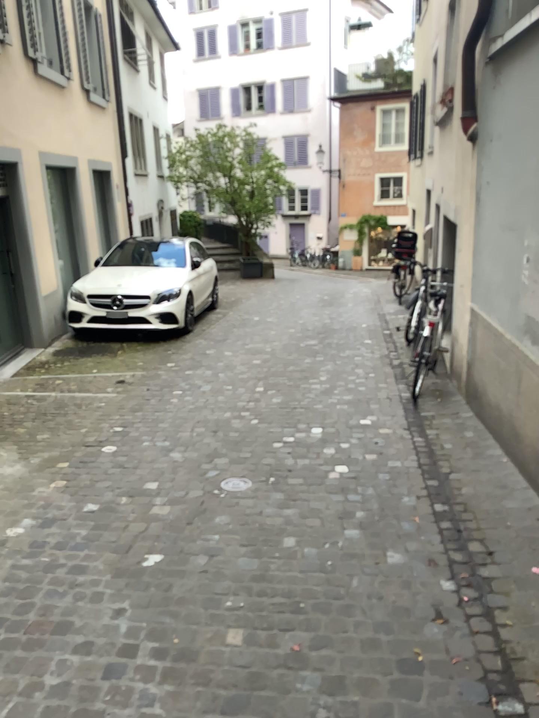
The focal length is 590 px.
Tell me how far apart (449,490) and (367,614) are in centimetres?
124

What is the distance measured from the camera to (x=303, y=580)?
8.50ft

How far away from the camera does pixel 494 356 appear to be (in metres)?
4.16

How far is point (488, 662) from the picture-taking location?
209cm

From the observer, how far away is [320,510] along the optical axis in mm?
3225

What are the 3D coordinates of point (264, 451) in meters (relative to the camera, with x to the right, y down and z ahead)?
(-0.03, 0.70, 4.10)

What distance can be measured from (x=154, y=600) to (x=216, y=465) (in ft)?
4.70

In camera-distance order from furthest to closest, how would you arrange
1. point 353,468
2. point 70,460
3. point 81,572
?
point 70,460 → point 353,468 → point 81,572

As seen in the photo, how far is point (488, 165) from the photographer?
4180 millimetres

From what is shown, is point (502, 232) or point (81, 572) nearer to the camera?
point (81, 572)

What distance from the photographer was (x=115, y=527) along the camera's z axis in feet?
10.1

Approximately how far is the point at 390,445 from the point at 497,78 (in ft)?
8.46

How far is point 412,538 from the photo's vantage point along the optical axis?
291cm

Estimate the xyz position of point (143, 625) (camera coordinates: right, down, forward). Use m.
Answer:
(-0.50, 1.09, 2.32)

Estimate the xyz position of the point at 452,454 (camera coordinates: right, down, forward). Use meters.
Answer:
(1.22, 0.69, 3.89)

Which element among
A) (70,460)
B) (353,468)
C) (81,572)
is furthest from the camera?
(70,460)

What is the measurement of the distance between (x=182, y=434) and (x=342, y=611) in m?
2.35

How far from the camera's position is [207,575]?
2646mm

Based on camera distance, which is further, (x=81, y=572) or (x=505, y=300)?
(x=505, y=300)

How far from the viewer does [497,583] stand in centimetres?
252

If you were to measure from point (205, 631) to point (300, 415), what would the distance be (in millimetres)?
2681

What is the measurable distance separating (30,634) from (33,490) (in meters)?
1.41
